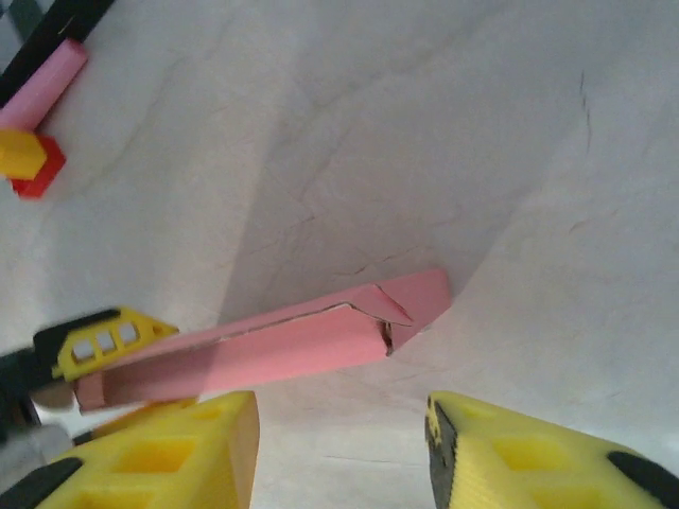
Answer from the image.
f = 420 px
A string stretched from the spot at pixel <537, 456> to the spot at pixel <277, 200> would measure two hundred seventy-nine millimetres.
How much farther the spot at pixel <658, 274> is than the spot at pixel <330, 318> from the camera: seventy-one millimetres.
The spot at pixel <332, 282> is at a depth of three hundred twelve millimetres.
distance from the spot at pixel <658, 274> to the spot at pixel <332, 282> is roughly two hundred millimetres
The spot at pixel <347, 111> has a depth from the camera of two hundred ninety-eight millimetres.
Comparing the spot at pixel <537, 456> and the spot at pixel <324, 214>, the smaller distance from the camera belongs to the spot at pixel <537, 456>.
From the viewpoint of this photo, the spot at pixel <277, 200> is three hundred twenty-seven millimetres away.
